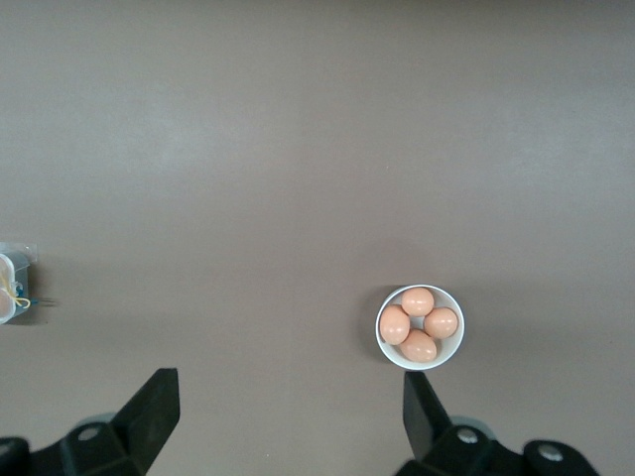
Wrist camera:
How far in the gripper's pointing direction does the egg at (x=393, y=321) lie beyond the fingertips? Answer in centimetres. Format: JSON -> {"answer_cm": 34.1}
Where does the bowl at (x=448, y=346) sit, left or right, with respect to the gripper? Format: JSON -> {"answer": "right"}
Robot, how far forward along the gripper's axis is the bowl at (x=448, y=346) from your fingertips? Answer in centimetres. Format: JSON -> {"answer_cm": 34.2}
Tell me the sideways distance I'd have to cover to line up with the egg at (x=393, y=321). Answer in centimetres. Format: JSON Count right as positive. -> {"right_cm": 11.2}
